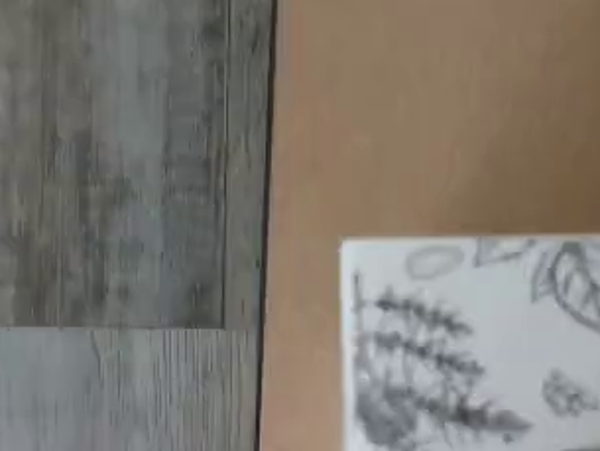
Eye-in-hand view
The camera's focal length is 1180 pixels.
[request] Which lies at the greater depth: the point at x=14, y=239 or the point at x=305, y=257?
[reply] The point at x=14, y=239.
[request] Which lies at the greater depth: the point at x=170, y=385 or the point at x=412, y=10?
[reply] The point at x=170, y=385.
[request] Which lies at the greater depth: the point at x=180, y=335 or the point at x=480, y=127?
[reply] The point at x=180, y=335.
